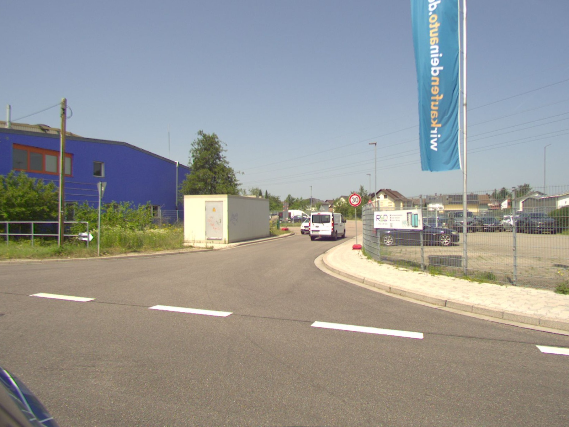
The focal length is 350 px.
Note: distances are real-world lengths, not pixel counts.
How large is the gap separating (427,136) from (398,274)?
12.0 ft

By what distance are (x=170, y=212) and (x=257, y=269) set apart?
88.1 feet

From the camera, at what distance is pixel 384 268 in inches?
429

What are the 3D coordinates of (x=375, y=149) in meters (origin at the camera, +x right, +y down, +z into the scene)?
(7.65, -5.17, 29.39)

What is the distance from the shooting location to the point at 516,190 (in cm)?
738

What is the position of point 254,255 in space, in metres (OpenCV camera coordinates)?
(-1.44, 1.96, 17.14)

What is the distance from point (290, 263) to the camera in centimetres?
1367

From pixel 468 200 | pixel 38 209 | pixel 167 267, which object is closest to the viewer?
pixel 468 200

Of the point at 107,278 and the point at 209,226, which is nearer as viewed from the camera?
the point at 107,278

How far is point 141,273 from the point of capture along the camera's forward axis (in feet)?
36.5

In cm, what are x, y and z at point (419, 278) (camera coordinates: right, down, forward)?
(349, 162, 902)

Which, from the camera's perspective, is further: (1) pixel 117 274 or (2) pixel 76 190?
(2) pixel 76 190

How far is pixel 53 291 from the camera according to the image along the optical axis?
8063 mm

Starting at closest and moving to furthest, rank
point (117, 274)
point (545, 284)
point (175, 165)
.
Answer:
point (545, 284) → point (117, 274) → point (175, 165)

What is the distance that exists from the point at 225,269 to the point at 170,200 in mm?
26696

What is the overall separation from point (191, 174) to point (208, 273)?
3056 centimetres

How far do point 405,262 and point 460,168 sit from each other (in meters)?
3.81

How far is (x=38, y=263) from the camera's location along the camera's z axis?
546 inches

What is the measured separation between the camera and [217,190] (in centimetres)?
3396

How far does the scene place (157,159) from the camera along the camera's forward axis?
113ft

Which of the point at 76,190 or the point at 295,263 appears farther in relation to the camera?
the point at 76,190

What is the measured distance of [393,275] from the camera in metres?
9.54

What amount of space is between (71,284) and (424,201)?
30.9 ft
